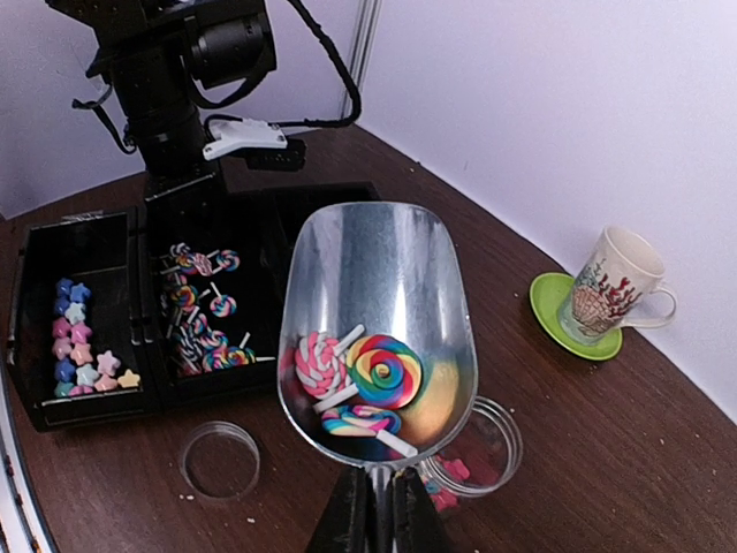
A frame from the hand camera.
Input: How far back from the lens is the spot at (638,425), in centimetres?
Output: Around 37.5 centimetres.
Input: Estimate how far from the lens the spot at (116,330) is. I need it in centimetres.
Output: Around 31.3 centimetres.
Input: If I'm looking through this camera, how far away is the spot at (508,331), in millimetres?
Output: Around 447 millimetres.
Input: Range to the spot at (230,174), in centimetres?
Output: Around 56.2 centimetres.
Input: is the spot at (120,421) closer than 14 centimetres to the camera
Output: No.
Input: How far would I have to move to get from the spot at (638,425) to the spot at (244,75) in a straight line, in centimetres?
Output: Around 54.8 centimetres.
